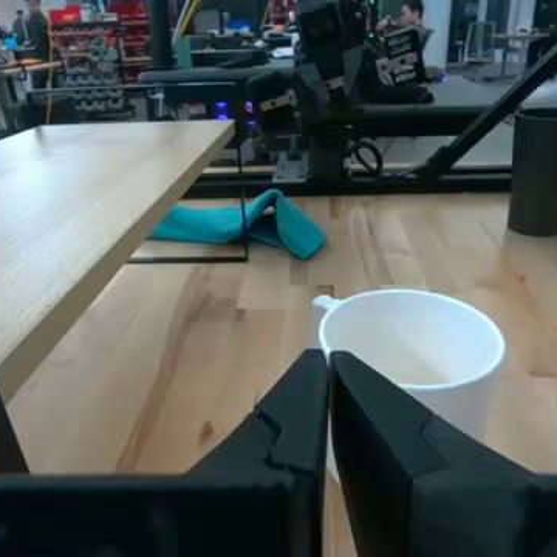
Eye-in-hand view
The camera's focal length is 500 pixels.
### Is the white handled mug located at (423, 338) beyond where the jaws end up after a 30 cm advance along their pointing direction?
no

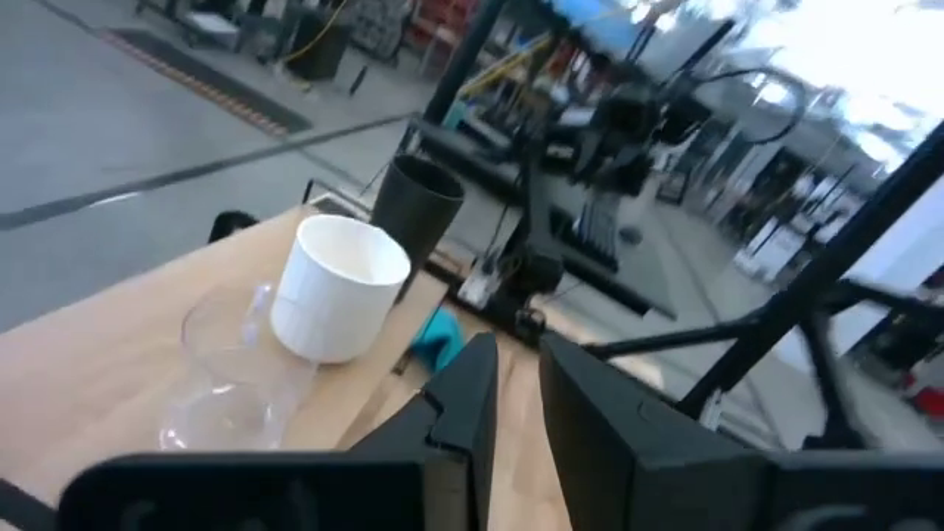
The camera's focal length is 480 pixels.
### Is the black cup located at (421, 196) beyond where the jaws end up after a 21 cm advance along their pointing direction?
yes

